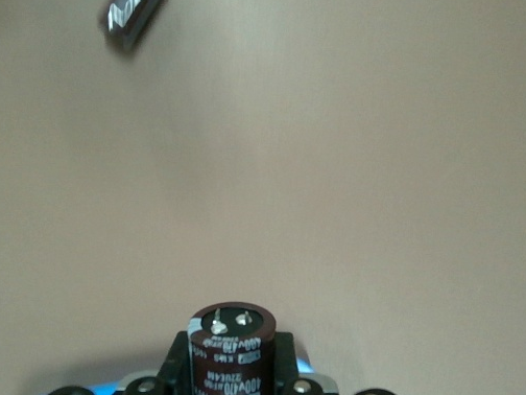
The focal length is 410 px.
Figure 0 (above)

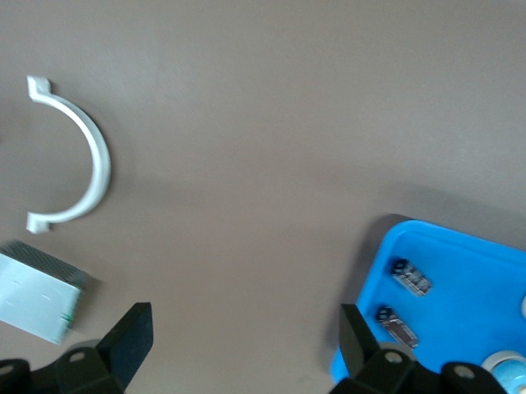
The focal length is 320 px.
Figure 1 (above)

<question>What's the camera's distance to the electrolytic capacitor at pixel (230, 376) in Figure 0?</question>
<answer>12.4 cm</answer>
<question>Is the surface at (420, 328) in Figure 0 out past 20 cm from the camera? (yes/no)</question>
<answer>yes</answer>
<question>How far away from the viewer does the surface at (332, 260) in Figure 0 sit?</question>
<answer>34.8 cm</answer>
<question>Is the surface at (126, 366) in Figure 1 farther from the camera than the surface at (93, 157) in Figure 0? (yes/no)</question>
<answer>no</answer>
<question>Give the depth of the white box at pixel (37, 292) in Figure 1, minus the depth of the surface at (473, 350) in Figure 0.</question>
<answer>7.5 cm</answer>
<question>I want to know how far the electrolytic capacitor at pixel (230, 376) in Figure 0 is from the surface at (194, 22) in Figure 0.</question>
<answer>30.7 cm</answer>
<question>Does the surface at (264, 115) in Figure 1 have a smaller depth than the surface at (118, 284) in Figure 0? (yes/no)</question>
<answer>no</answer>
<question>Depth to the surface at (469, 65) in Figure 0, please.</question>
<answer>35.2 cm</answer>
